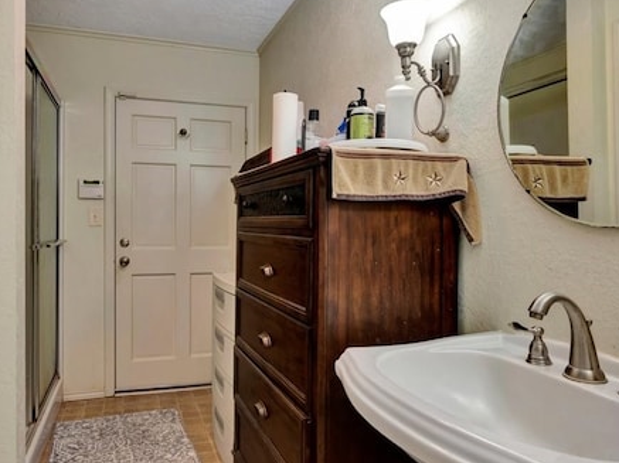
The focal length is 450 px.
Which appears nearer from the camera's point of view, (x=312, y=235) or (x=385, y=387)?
(x=385, y=387)

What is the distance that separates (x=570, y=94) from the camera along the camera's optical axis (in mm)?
1112

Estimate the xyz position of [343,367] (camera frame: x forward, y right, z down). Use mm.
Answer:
(998, 70, 296)

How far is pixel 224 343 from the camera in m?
2.13

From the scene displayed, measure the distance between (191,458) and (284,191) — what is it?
1573 mm

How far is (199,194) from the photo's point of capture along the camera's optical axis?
125 inches

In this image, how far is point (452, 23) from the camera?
144 cm

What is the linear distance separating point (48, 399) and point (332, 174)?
2.32m

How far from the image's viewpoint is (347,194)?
3.76ft

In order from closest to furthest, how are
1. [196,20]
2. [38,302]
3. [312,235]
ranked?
[312,235] < [38,302] < [196,20]

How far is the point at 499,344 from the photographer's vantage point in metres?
1.19

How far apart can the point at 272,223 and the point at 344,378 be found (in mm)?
630

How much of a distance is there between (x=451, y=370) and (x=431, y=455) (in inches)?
17.7

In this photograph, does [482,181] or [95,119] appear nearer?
[482,181]

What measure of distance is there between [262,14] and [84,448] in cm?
264

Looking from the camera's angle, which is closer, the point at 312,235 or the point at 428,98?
the point at 312,235

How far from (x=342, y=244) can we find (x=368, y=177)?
0.19 meters

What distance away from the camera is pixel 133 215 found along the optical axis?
300cm

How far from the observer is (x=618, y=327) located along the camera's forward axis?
1030mm

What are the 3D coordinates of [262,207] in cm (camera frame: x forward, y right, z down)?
(159, -17, -9)

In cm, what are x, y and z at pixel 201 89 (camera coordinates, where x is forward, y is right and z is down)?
(316, -79, -104)

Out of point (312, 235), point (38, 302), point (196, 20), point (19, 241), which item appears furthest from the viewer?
point (196, 20)

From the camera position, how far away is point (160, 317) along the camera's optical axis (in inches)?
122
